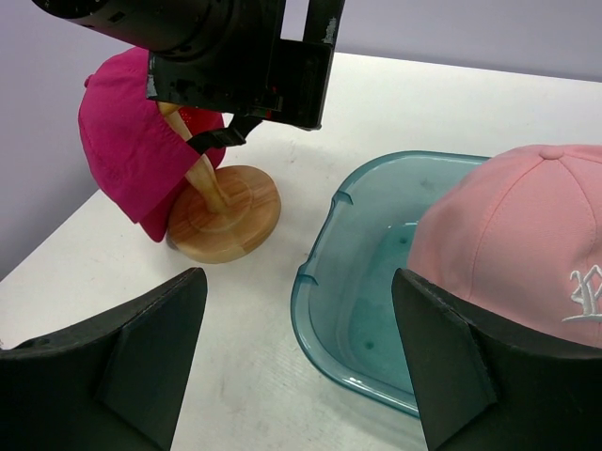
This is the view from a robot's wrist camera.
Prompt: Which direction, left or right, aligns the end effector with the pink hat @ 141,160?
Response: With respect to the fingers, the pink hat @ 141,160 is located on the left.

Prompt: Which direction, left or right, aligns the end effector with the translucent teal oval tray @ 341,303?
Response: With respect to the fingers, the translucent teal oval tray @ 341,303 is located on the right.

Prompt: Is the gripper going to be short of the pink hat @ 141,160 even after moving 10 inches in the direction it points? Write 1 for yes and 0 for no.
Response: 0

